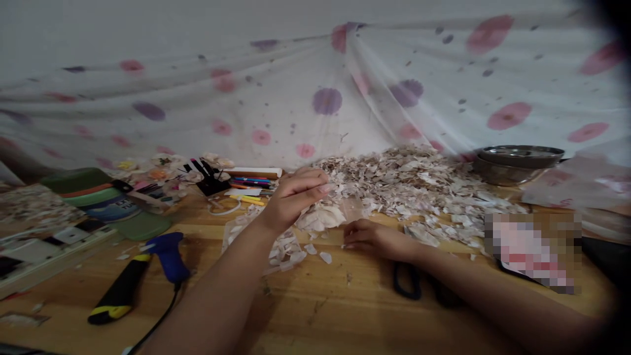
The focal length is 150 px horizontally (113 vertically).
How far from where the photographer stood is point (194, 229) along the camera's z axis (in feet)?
1.334

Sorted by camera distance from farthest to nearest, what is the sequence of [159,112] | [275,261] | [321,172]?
[159,112] → [275,261] → [321,172]

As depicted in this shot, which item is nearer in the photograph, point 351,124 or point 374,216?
point 374,216

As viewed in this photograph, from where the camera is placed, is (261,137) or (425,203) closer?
(425,203)

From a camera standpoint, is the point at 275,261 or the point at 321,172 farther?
the point at 275,261

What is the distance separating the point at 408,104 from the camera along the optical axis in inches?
17.70

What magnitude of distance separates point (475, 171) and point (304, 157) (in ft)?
1.946

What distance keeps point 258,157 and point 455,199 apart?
680mm

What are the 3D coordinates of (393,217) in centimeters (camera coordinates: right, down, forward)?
(19.1, 13.1, 38.7)

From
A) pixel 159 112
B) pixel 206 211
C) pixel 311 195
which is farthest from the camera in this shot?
pixel 159 112

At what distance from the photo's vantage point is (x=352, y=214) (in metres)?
0.407

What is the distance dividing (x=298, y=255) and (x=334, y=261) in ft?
0.231

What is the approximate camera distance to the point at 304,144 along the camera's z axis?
576 millimetres

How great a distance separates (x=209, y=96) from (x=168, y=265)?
59.7cm

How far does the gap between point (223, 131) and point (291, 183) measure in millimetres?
575

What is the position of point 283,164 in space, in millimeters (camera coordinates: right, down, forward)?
(-144, -79, 659)

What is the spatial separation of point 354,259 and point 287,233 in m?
0.154

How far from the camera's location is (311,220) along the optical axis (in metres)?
0.139

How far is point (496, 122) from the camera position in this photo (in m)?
0.464

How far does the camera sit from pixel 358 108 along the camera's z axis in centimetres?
47.7

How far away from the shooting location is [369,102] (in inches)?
18.07

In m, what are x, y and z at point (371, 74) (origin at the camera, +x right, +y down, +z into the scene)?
(0.142, -0.362, 0.407)

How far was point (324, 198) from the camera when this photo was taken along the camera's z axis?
0.473m
